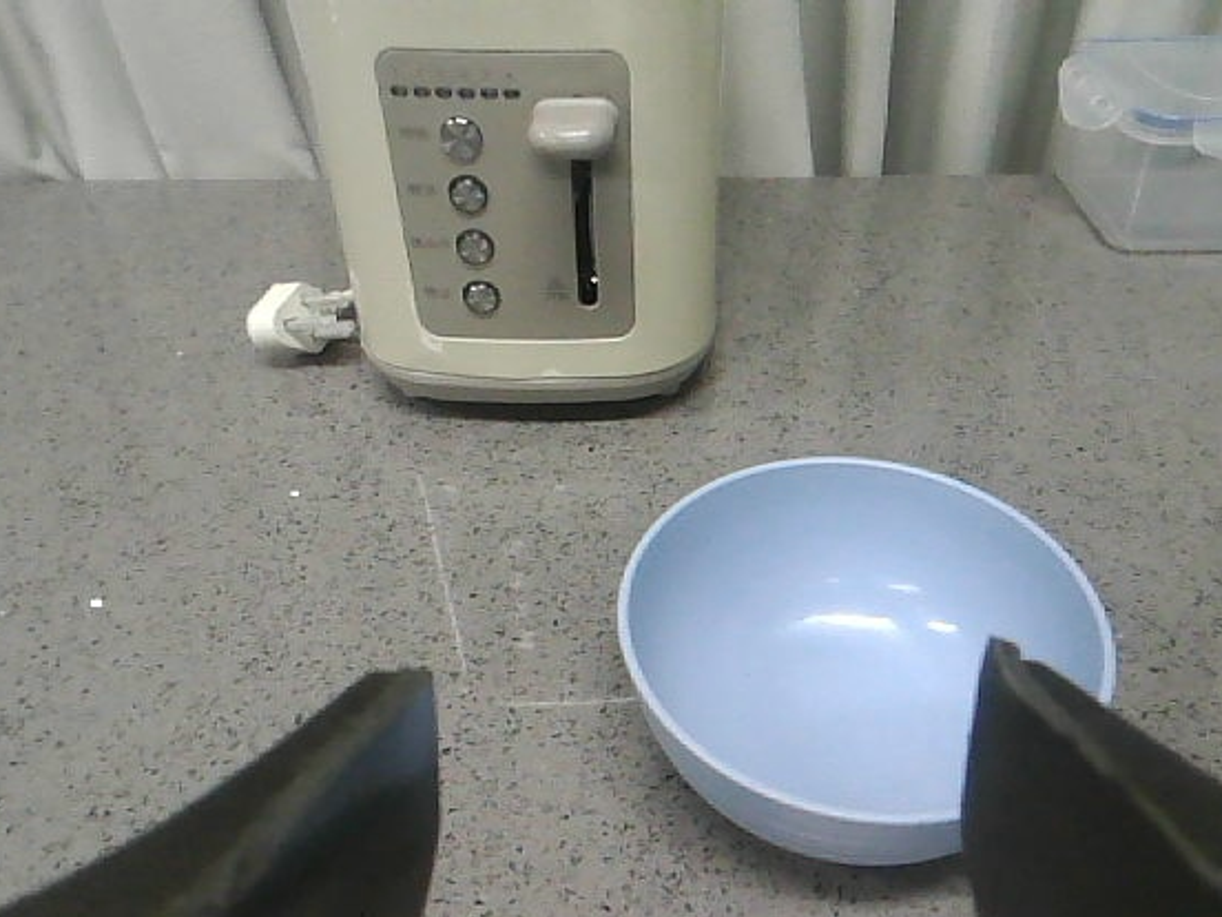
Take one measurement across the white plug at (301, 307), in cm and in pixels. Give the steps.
Physical size ≈ 3.0 cm
Opposite edges: (301, 282), (301, 351)
Apparent size = 351 - 282 = 69 px
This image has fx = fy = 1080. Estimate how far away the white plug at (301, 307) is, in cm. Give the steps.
Depth = focal length · physical size / apparent size = 1080 · 3.0 / 69 = 47.0 cm
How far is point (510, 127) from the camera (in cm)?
37.0
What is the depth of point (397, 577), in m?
0.385
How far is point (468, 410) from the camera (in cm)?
46.4
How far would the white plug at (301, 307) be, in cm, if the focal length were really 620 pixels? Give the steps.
Depth = focal length · physical size / apparent size = 620 · 3.0 / 69 = 27.0 cm
